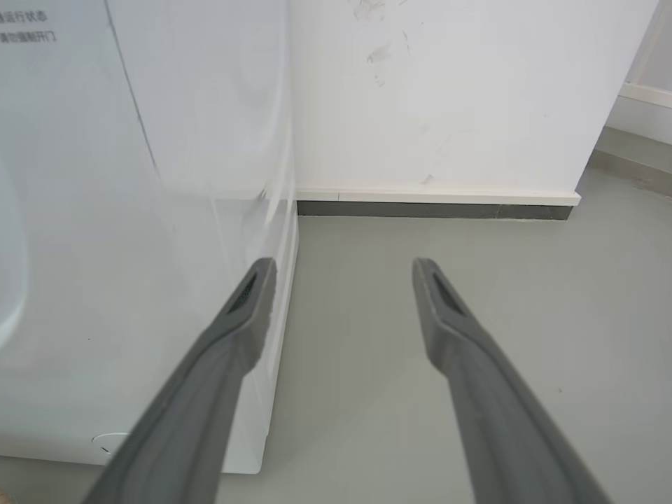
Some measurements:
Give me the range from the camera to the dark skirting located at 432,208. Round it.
approximately 86 centimeters
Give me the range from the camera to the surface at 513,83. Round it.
approximately 67 centimeters
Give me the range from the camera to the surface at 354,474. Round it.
approximately 43 centimeters
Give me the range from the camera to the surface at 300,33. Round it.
approximately 63 centimeters
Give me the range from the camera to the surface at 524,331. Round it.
approximately 61 centimeters
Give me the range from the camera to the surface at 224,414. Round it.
approximately 7 centimeters
